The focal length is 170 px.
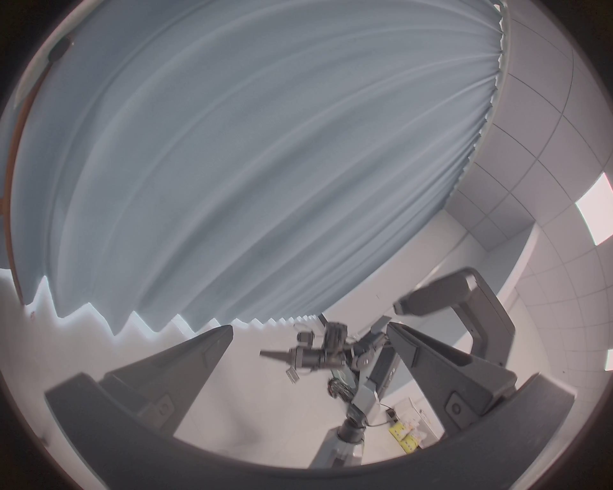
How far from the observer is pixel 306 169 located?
15.42 inches

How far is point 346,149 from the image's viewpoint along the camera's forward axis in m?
0.387

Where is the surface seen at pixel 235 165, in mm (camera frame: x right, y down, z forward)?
(-126, -143, 261)

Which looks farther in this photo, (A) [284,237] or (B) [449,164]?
(B) [449,164]

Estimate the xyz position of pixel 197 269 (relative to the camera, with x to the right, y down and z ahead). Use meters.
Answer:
(-0.319, 0.069, 0.428)

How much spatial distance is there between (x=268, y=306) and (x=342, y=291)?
1.229 meters

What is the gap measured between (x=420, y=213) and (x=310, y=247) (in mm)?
1335

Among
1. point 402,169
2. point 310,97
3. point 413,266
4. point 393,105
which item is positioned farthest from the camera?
point 413,266

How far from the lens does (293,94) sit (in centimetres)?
23.6

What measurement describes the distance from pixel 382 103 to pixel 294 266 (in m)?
0.703

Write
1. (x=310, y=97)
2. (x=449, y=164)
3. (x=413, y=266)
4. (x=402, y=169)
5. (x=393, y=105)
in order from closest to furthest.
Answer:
(x=310, y=97) → (x=393, y=105) → (x=402, y=169) → (x=449, y=164) → (x=413, y=266)

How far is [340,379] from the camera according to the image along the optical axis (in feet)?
4.214

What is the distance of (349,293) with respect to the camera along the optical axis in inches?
93.89

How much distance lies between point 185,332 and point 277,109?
3.006ft

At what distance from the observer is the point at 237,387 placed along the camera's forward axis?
2.023ft

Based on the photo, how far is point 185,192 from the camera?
262 millimetres

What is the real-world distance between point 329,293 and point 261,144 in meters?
1.640

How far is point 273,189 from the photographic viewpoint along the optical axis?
39.6 centimetres

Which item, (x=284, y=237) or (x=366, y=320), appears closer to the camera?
(x=284, y=237)

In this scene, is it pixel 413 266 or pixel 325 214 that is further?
pixel 413 266

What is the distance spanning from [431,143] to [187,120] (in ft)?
2.761

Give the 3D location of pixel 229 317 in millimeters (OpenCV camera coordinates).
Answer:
(-424, 394, 809)

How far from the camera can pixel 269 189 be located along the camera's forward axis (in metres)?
0.396
